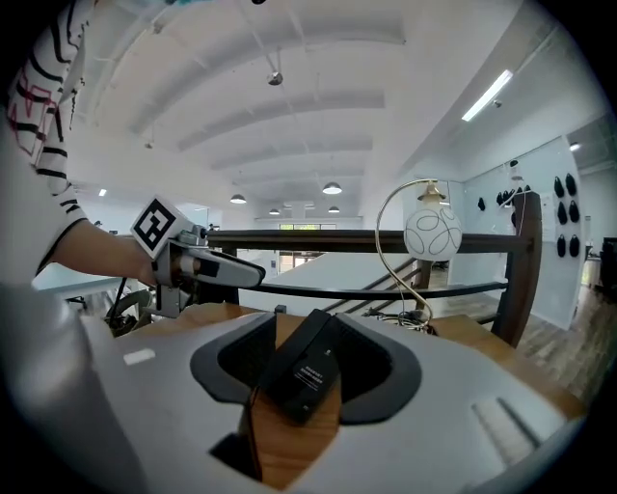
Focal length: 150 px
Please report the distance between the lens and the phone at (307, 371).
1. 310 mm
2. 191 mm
2
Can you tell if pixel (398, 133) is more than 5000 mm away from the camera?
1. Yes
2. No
2
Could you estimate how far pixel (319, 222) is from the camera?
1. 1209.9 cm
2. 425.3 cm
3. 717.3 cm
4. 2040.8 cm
3
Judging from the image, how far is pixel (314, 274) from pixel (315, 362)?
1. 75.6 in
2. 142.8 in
1
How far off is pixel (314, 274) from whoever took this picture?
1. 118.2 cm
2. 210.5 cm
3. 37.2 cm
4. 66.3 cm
2
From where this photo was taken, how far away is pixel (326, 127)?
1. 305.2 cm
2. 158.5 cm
1
